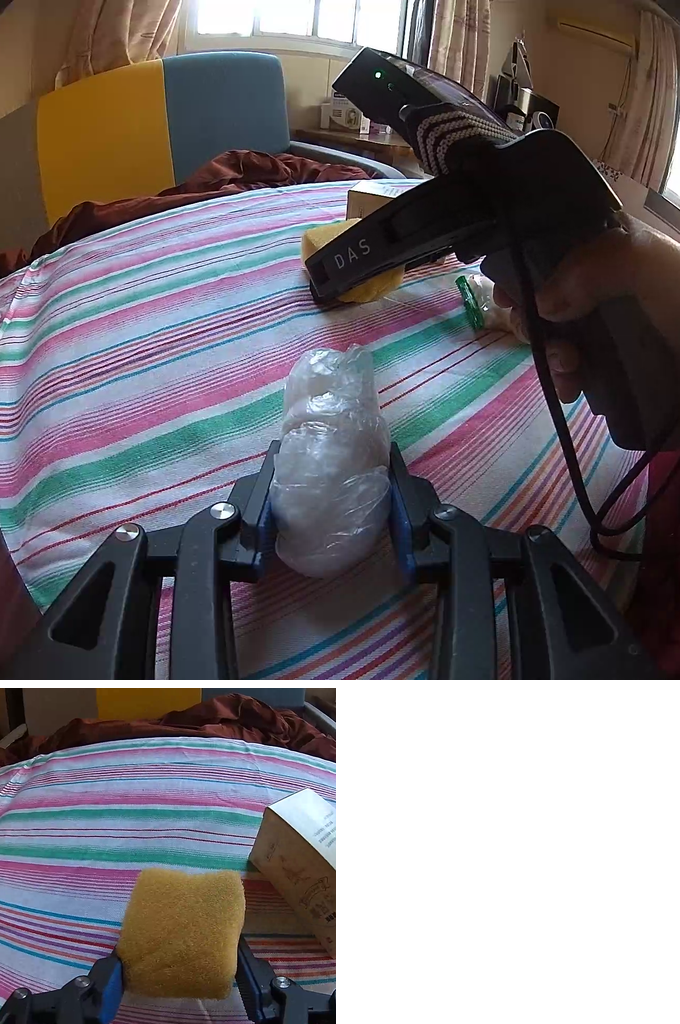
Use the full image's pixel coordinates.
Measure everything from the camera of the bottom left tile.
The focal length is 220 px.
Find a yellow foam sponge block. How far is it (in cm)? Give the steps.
Position in the image: (182, 931)
Opposite edges: (120, 930), (239, 935)
Size in the image = √((239 - 120)² + (935 - 930)²) = 119 px
Physical size ≈ 5.3 cm
Distance from the camera = focal length · physical size / size in the image = 220 · 5.3 / 119 = 9.8 cm
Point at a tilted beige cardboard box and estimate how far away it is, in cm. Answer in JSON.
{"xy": [323, 874], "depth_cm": 9.6}
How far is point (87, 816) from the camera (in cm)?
17.8
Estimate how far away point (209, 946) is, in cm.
8.7
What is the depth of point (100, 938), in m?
0.125
